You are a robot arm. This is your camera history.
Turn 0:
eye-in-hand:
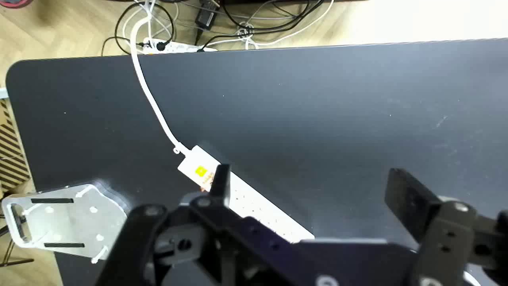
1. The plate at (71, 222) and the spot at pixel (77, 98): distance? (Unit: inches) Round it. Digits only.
11
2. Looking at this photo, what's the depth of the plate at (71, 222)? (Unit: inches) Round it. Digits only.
25
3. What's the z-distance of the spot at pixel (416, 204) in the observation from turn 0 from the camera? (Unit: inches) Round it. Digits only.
5
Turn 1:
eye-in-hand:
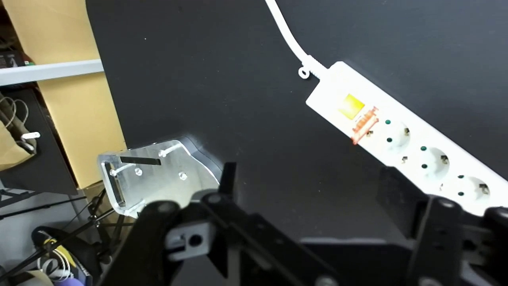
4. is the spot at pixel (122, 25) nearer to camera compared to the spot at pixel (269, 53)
nope
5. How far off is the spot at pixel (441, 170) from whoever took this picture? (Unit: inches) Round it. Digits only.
11
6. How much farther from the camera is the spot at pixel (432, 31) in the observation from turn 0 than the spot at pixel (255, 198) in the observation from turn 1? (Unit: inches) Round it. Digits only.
31
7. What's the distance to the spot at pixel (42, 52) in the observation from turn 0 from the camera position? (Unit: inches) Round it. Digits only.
54
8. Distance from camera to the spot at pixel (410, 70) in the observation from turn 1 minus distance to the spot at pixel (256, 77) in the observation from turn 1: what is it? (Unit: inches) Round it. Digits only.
-3
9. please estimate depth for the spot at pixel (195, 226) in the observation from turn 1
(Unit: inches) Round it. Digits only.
4
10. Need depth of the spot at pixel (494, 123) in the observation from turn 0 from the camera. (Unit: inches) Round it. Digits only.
22
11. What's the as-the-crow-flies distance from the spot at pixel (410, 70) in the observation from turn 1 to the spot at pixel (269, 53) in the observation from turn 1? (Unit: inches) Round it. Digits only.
6
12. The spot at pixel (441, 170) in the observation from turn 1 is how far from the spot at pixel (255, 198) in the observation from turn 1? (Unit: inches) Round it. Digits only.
9
